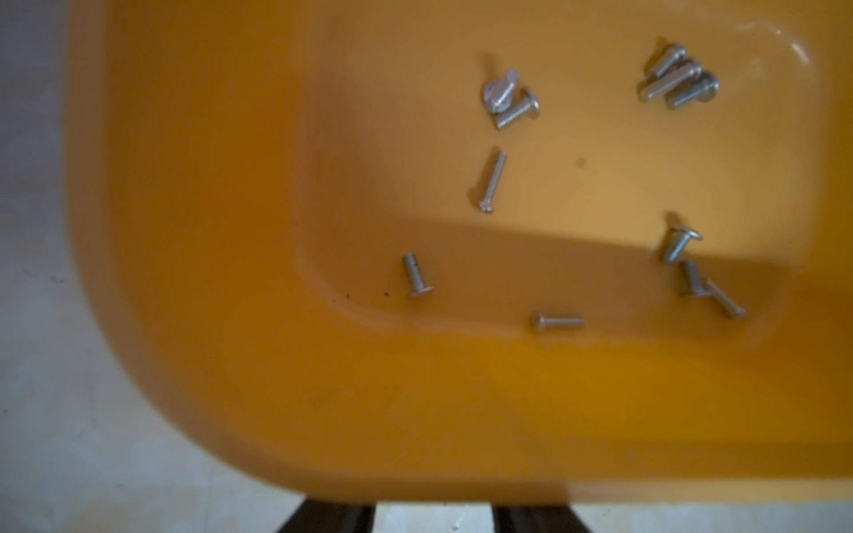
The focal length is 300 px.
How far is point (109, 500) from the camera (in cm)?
10.8
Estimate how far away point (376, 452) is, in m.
0.062
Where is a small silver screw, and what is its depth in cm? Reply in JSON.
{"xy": [422, 289], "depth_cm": 11.3}
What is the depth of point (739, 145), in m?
0.131
